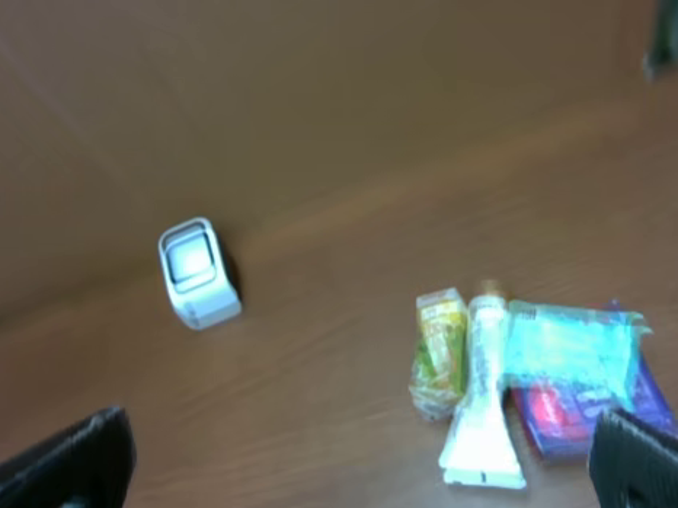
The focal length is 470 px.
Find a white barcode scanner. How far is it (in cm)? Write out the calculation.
Pixel: (200, 288)
Opposite edges: (180, 223), (214, 323)
Size in pixels = √((214 − 180)² + (323 − 223)²) = 106 px
Physical size ≈ 16.0 cm
Distance from the camera = focal length × physical size ÷ size in pixels = 470 × 16.0 ÷ 106 = 70.9 cm
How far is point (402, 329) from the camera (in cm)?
59.7
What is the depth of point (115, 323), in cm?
77.0
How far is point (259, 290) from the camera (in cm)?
71.3
